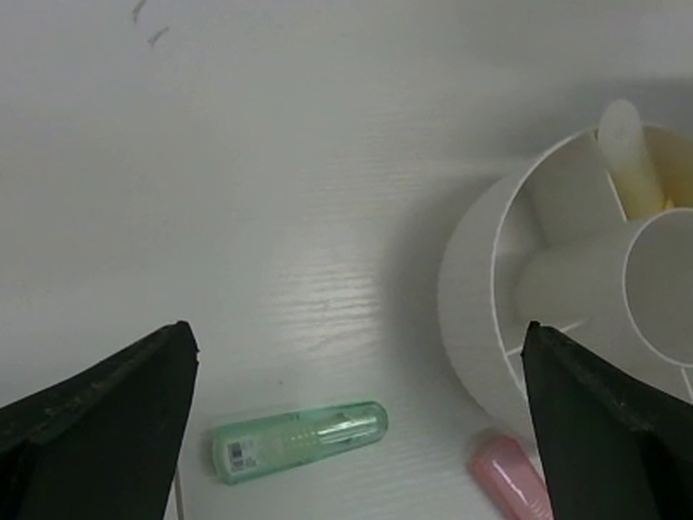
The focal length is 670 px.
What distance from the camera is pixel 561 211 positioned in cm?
31.9

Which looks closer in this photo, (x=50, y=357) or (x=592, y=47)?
(x=50, y=357)

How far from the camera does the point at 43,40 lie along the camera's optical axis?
1.094ft

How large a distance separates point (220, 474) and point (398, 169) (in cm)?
17.7

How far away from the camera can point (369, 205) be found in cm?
35.4

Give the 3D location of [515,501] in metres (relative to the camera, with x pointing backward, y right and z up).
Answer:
(-0.339, 0.087, -0.124)

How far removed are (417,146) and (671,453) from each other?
0.984 ft

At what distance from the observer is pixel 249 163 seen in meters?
0.34

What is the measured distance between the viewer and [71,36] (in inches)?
13.24

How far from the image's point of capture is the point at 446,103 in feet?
1.21

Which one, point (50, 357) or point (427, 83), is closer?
point (50, 357)

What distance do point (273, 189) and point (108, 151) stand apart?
8.1 centimetres

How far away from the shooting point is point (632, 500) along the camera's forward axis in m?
0.09

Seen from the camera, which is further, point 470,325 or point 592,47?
point 592,47

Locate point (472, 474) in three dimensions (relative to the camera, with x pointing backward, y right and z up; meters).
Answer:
(-0.345, 0.066, -0.111)

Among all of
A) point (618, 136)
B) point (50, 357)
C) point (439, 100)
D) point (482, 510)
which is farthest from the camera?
point (439, 100)

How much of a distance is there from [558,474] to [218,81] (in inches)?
11.01

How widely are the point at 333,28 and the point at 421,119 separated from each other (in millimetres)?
68

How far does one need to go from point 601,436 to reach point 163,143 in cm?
28.5

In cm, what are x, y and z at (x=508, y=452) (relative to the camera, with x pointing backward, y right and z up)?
(-34.2, 8.4, -9.9)

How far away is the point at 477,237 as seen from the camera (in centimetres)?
28.7

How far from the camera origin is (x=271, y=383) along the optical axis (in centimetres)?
33.3

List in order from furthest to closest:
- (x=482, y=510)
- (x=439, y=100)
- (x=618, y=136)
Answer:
(x=439, y=100)
(x=482, y=510)
(x=618, y=136)
